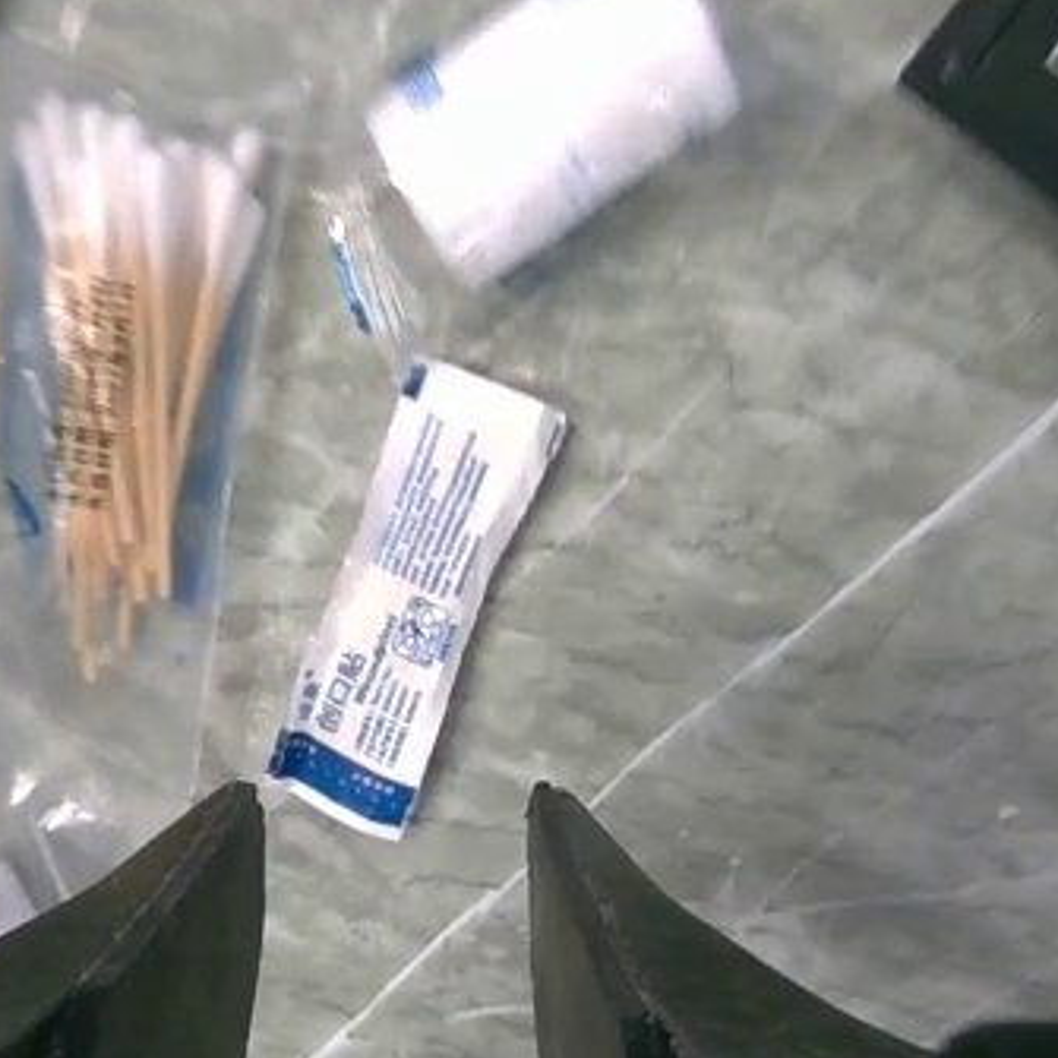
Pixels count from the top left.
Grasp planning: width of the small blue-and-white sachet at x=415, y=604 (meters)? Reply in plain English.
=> The breadth of the small blue-and-white sachet at x=415, y=604 is about 0.027 meters.
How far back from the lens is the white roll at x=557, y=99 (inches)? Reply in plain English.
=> From the viewpoint of this photo, the white roll at x=557, y=99 is 7.2 inches away.
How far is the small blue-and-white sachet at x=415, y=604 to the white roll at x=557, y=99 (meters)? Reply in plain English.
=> Going straight from the small blue-and-white sachet at x=415, y=604 to the white roll at x=557, y=99 covers 0.085 meters.
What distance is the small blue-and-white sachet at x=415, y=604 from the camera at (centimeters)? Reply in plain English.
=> From where the picture was taken, the small blue-and-white sachet at x=415, y=604 is about 21.9 centimeters away.
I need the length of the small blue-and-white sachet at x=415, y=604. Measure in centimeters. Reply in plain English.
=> The overall length of the small blue-and-white sachet at x=415, y=604 works out to 8.3 centimeters.
